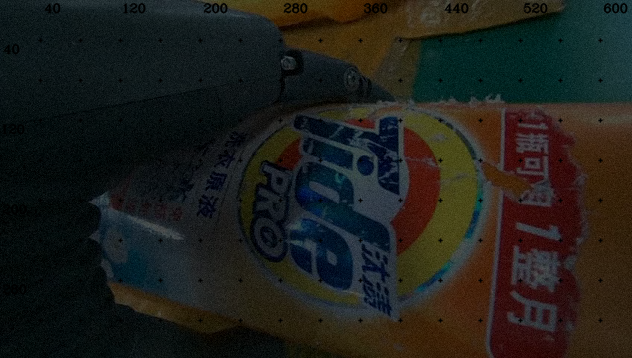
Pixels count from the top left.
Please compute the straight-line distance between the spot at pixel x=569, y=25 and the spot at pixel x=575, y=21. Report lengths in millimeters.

Best guess: 6 millimeters.

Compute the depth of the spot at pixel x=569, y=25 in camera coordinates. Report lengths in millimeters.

The depth is 233 millimeters.

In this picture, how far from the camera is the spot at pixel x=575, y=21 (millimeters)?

It's 233 millimeters away.

